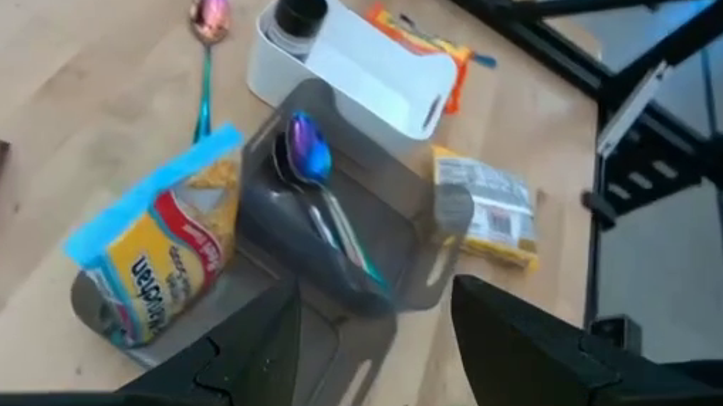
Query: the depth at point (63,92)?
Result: 38.3 cm
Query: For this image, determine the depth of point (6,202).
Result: 32.8 cm
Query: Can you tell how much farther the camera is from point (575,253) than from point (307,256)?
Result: 22.3 cm
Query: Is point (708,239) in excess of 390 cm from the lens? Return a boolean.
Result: False
